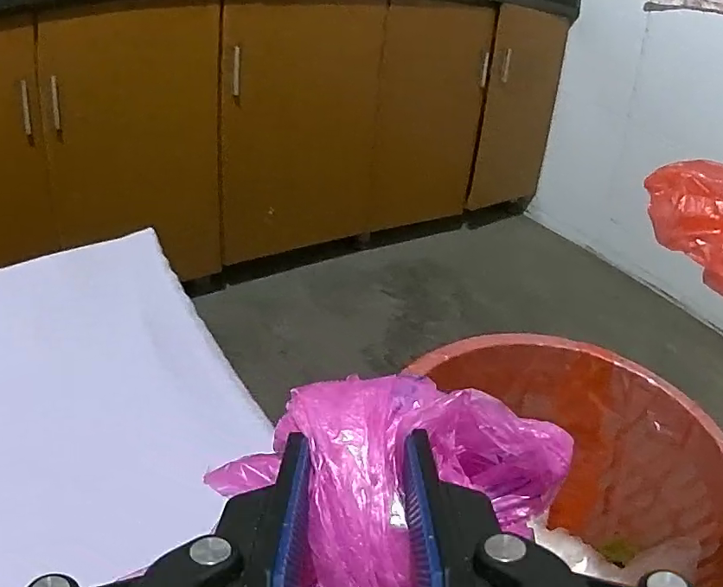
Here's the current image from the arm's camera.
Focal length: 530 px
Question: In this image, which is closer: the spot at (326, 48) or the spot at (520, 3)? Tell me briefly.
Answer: The spot at (326, 48), by the look of it.

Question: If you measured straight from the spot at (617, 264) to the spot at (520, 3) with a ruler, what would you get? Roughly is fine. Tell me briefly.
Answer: I get 859 millimeters.

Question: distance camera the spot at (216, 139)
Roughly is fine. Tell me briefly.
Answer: Close to 1059 millimeters.

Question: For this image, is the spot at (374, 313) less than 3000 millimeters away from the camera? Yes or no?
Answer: yes

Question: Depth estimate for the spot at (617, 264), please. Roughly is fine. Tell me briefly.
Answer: 1562 millimeters from the camera.

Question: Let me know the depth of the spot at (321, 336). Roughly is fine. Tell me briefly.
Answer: Maybe 1160 millimeters.

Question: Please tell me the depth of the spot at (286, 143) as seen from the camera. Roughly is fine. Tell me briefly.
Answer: I'd estimate 1161 millimeters.

